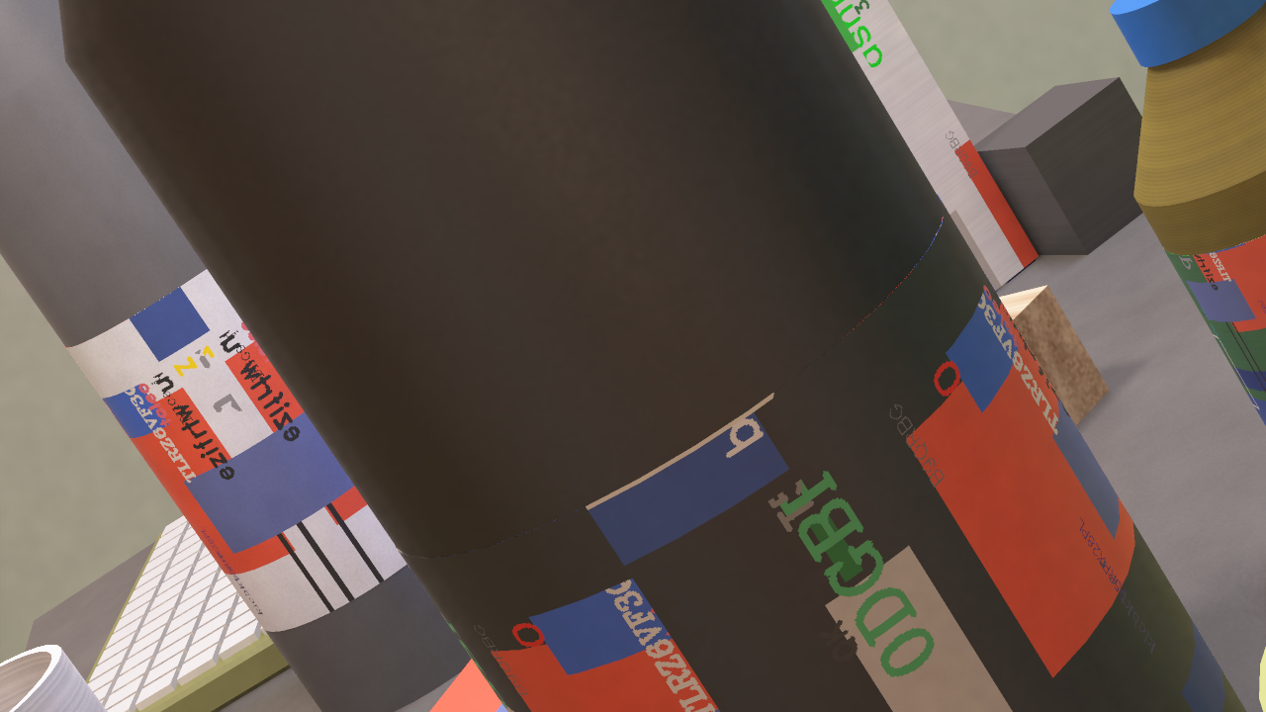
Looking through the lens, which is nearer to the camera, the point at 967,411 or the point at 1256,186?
the point at 967,411

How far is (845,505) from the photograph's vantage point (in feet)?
0.985

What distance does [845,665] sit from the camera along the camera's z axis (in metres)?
0.303

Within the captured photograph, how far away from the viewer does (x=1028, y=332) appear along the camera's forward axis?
2.237ft

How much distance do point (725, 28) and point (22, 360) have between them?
329.6cm

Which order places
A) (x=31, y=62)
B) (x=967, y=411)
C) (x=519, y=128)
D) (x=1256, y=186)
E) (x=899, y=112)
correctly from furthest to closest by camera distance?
(x=899, y=112), (x=31, y=62), (x=1256, y=186), (x=967, y=411), (x=519, y=128)

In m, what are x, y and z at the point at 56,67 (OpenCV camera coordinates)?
(-0.176, -0.088, 0.754)

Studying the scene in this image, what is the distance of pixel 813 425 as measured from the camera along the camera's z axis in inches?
11.74

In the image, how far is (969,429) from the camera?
31.0 centimetres

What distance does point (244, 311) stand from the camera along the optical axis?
316 mm

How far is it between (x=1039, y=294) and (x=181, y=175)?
0.419 m

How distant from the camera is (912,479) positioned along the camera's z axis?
0.304 metres

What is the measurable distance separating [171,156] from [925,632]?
0.110 m

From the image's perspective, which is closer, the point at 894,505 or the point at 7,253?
the point at 894,505

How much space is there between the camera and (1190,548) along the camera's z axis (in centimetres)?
57.7

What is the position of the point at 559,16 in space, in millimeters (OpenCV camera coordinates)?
(-9, -39, 286)

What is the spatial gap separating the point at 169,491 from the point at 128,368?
0.051 m
